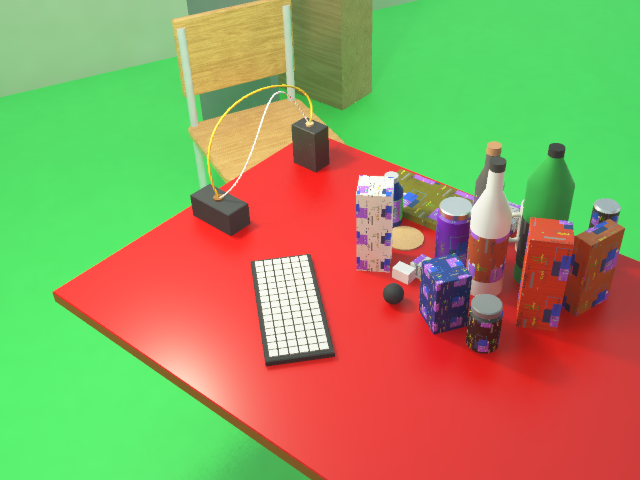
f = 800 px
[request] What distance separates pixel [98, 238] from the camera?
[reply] Roughly 3.10 metres.
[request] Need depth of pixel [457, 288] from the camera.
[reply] Roughly 1.48 metres.
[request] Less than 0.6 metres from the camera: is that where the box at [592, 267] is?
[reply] No.
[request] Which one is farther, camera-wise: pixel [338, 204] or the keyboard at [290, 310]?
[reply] Pixel [338, 204].
